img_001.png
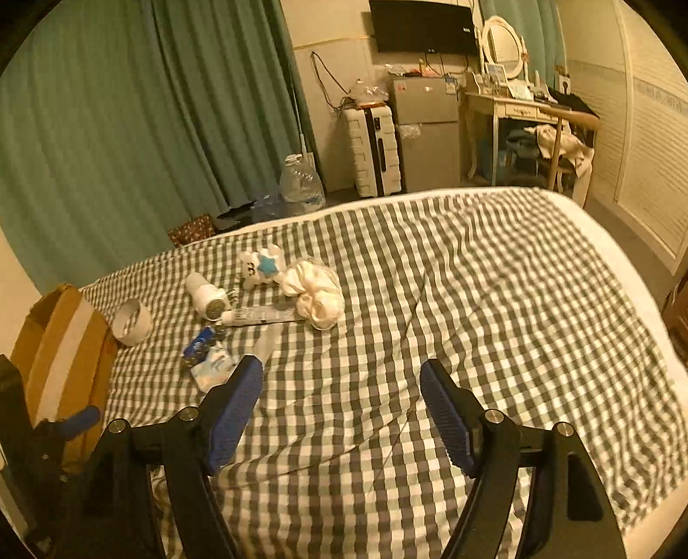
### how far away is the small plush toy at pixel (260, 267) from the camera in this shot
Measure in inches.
12.9 in.

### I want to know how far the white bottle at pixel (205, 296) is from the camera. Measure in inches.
12.1 in.

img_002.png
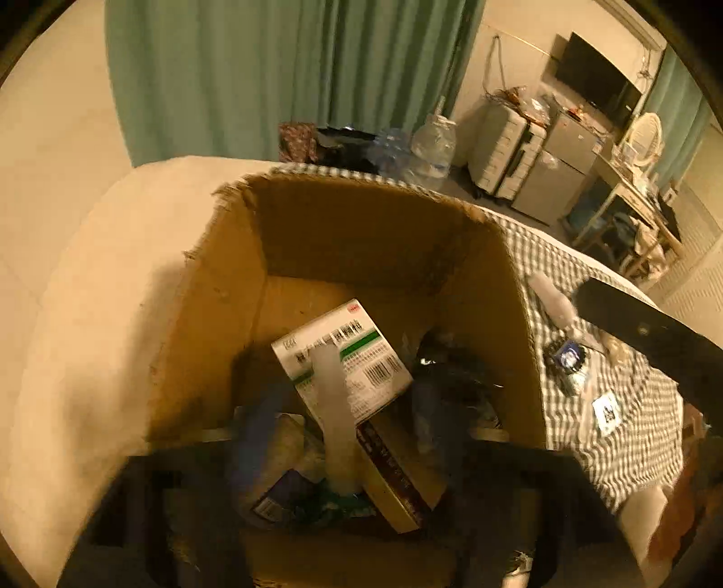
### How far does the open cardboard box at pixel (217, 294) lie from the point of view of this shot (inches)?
7.1 in.

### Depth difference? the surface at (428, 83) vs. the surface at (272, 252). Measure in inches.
39.7 in.

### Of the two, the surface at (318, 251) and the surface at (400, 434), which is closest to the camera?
The surface at (400, 434).

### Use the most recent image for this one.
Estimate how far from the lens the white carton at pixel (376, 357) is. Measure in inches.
7.2 in.

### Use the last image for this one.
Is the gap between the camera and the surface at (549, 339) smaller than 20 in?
Yes.

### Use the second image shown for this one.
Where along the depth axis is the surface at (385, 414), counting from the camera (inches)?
7.6 in.

